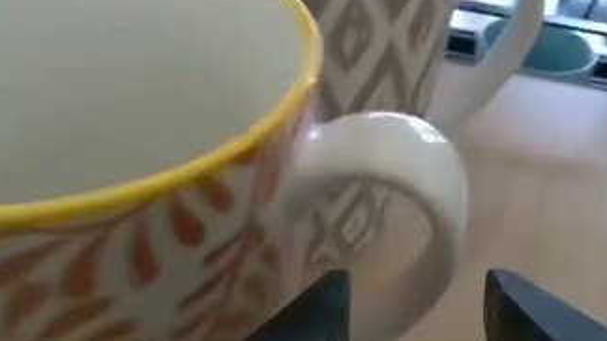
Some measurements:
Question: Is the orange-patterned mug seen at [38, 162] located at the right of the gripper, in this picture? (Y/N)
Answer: N

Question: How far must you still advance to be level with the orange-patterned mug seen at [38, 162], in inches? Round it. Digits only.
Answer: 1

